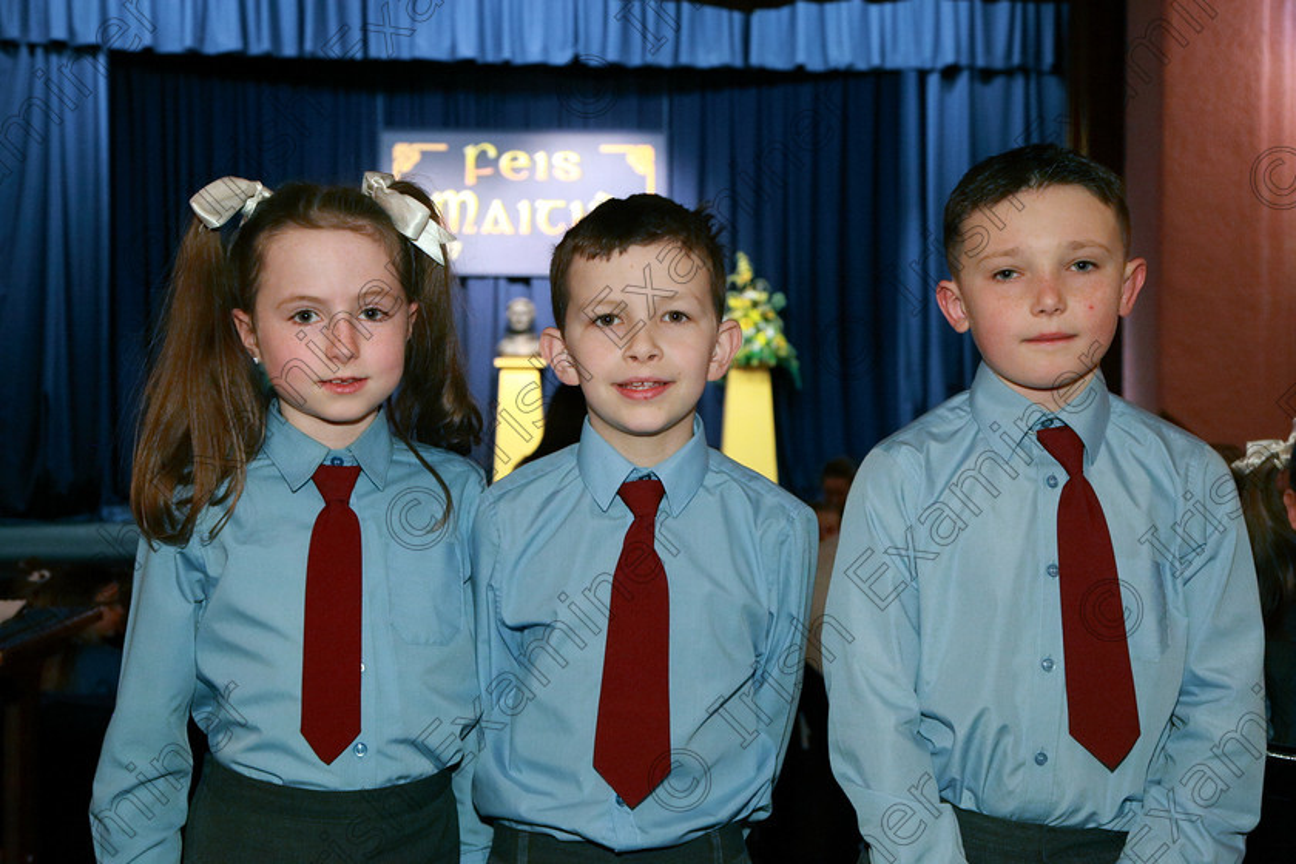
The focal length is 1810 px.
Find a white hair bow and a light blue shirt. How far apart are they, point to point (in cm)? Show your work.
White hair bow: pixel (408, 215), depth ≈ 164.6 cm
Light blue shirt: pixel (568, 622), depth ≈ 155.3 cm
Gap across the image ≈ 39.1 cm
Depth gap = 164.6 - 155.3 = 9.3 cm
Straight-line distance = √(gap across the image² + depth gap²) = √(39.1² + 9.3²) = 40.2 cm
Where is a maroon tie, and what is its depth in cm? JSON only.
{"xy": [1091, 614], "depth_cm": 148.5}
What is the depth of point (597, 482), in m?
1.589
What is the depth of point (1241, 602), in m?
1.491
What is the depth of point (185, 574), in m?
1.574
